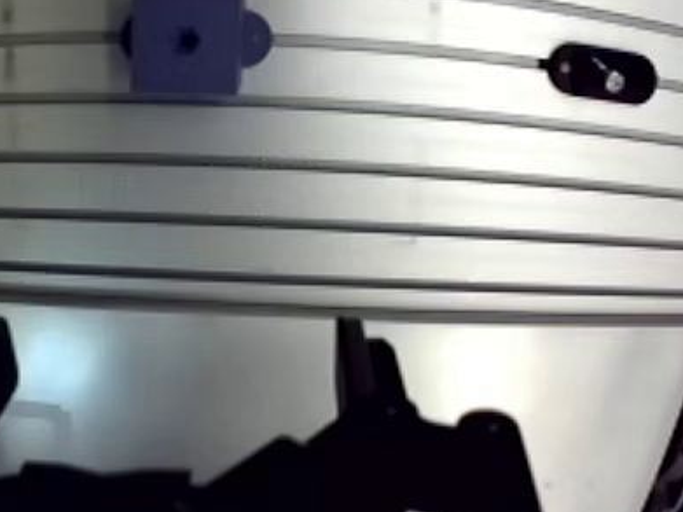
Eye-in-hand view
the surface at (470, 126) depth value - 540 mm.
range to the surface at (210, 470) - 624 mm.
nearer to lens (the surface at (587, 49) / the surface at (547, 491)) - The surface at (587, 49).
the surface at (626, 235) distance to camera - 587 mm.
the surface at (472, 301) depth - 595 mm.
